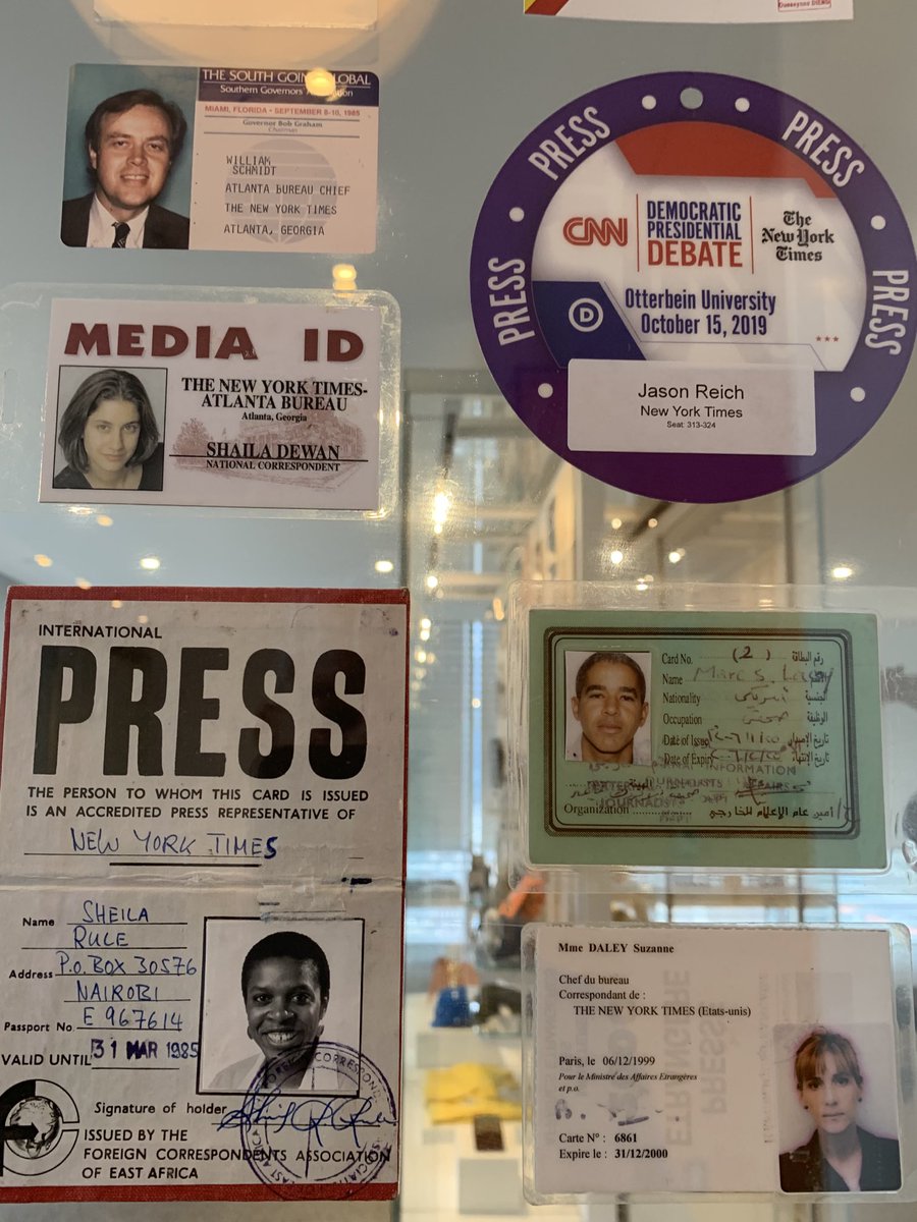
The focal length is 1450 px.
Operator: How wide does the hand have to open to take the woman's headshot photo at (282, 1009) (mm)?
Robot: 43 mm, roughly.
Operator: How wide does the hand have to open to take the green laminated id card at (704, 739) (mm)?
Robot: 91 mm, roughly.
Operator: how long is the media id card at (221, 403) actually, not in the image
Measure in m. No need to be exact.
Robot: Roughly 0.09 m.
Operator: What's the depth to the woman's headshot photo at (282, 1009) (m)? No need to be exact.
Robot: Depth: 0.37 m.
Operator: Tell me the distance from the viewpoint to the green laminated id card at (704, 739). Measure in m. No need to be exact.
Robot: About 0.37 m from the camera.
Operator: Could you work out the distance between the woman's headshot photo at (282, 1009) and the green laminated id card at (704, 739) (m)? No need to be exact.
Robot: Best guess: 0.13 m.
